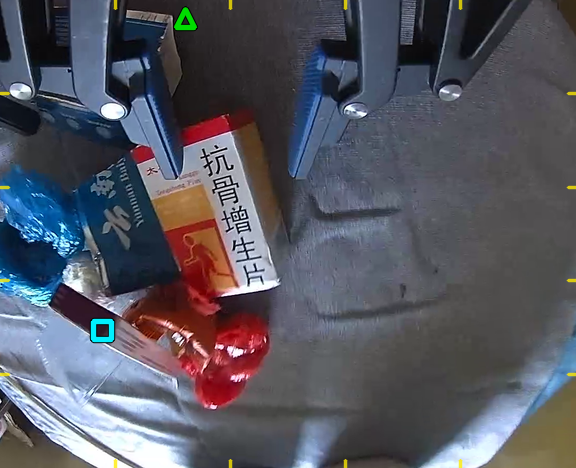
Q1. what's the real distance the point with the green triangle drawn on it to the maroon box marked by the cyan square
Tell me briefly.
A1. Best guess: 16.5cm.

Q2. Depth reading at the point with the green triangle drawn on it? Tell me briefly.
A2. The camera is 13.8cm from the point with the green triangle drawn on it.

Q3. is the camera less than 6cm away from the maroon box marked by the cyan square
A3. no

